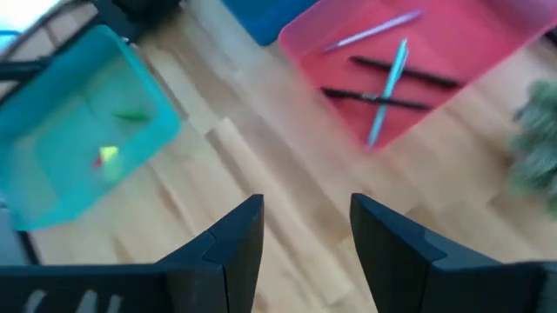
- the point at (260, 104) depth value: 39.9 centimetres
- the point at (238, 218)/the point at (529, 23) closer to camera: the point at (238, 218)
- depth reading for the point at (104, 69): 45.6 centimetres
